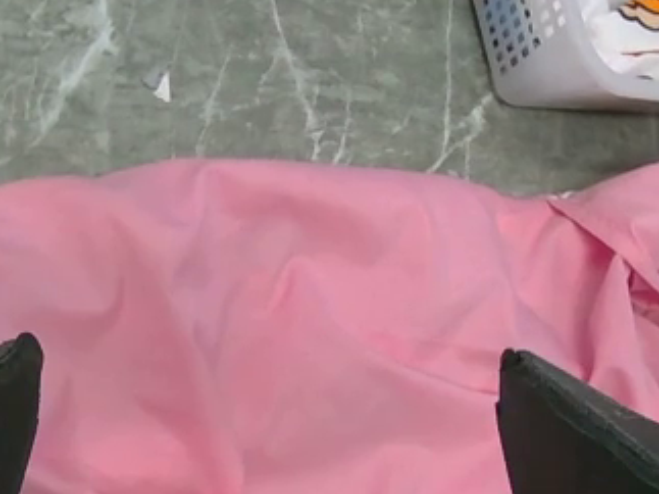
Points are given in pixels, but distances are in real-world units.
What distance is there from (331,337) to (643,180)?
0.262 meters

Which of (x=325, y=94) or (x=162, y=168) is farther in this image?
(x=325, y=94)

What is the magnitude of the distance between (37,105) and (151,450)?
0.584 ft

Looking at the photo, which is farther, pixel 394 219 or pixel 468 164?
pixel 468 164

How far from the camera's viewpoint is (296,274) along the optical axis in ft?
1.379

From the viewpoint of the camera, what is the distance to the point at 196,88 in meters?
0.444

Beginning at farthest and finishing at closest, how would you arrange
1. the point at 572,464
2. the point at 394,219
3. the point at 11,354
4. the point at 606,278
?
1. the point at 606,278
2. the point at 394,219
3. the point at 11,354
4. the point at 572,464

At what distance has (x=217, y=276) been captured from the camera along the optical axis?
0.392 meters

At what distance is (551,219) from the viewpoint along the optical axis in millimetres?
546

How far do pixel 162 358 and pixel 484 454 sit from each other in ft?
0.684

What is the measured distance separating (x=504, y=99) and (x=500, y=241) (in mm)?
128

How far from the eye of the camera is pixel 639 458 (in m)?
0.094

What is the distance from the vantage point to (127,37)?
0.429 metres

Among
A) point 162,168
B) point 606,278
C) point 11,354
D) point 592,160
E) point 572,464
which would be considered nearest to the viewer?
point 572,464

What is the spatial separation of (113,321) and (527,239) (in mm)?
296

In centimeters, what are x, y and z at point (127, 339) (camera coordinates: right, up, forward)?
(-8.9, -4.1, 34.8)

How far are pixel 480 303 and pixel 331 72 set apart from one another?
0.169 meters

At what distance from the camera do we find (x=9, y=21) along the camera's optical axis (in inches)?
15.53

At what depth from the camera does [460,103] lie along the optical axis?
559 millimetres

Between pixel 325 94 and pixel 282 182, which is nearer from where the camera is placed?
pixel 282 182

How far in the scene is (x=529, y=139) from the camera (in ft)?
1.930

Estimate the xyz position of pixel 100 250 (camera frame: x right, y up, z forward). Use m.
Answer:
(-0.100, -0.001, 0.346)

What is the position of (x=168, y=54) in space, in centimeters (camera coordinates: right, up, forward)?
(-8.9, 10.6, 44.0)
